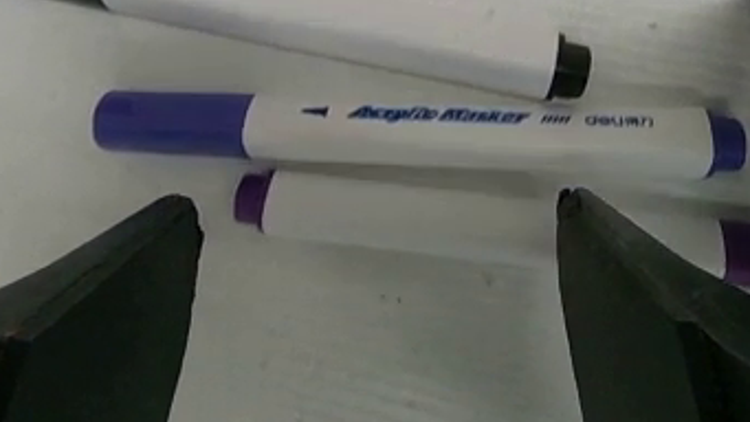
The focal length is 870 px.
To crop the purple-capped marker at pixel (522, 137) out of the photo while keeping the black cap at pixel (570, 60), which edge should you trim from: bottom or top? -> bottom
Which side of the image is free of the purple-capped marker at pixel (522, 137), right or left? -> left
